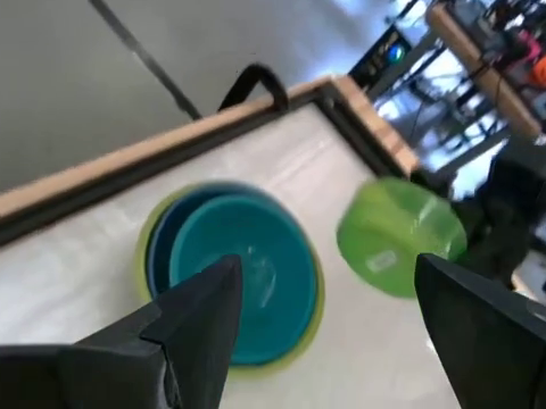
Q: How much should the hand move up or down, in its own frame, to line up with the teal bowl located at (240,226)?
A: 9.3 cm down
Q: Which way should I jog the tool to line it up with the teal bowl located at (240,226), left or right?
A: left
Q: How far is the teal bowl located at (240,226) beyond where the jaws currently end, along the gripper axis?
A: approx. 25.4 cm
